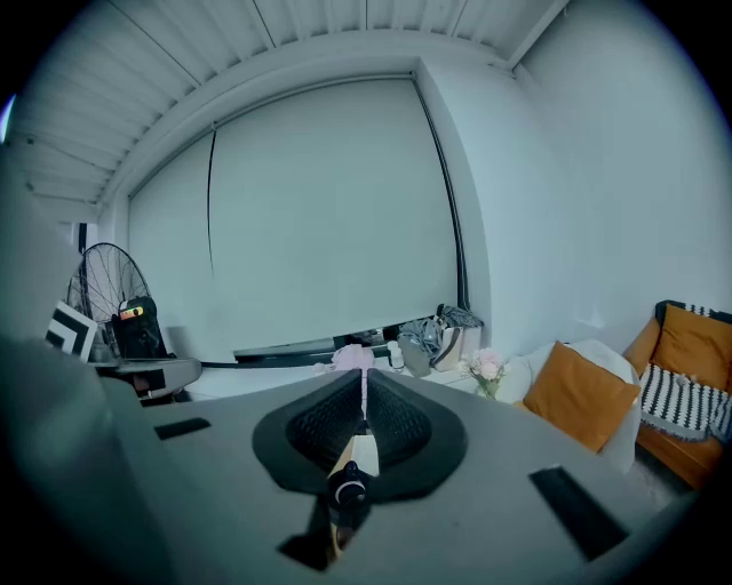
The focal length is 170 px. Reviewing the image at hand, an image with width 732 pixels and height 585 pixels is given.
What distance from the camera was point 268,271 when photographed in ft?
2.992

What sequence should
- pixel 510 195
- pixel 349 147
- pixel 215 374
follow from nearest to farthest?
pixel 510 195 → pixel 349 147 → pixel 215 374

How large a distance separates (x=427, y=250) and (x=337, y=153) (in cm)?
77.0

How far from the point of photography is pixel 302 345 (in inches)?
46.93

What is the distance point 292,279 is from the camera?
0.924m

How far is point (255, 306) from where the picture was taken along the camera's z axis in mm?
934

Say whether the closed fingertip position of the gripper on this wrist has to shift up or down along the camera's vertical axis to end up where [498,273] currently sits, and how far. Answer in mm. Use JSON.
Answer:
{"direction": "up", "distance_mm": 143}

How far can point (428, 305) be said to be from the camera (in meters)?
0.984

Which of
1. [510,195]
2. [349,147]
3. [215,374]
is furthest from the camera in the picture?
[215,374]

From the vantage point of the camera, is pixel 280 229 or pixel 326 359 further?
pixel 326 359

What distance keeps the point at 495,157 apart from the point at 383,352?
4.310 feet

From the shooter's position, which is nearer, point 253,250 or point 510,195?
point 510,195

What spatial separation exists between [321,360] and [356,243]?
78.8cm

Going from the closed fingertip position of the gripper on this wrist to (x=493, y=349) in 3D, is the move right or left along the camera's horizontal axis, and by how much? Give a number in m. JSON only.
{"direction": "right", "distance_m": 0.677}

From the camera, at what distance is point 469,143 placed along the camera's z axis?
648 millimetres

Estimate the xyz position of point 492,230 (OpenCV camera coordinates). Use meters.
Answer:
(0.604, -0.299, 0.704)

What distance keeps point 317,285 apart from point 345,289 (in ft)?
0.528

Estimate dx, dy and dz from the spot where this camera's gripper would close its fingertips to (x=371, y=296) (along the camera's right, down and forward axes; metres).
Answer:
(0.028, -0.028, 0.852)

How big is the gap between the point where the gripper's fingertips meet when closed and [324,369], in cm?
92.9

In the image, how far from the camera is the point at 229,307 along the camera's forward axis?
3.046ft

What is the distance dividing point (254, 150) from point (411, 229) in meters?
1.130

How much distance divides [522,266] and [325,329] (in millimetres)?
1134

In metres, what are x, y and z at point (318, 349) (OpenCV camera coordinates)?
(-0.355, 0.416, 1.199)

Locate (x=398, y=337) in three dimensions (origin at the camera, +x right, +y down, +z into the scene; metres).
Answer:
(0.180, 0.264, 0.970)

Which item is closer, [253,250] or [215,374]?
[253,250]

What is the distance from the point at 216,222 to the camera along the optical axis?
863mm

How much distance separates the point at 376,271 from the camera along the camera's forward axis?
3.086 ft
